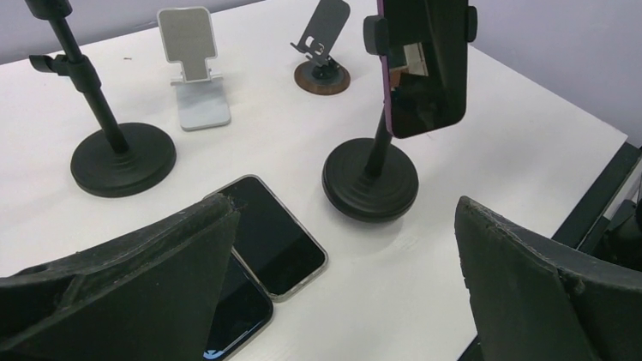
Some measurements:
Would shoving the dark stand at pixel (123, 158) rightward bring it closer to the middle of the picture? yes
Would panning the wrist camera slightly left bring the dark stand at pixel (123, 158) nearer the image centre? yes
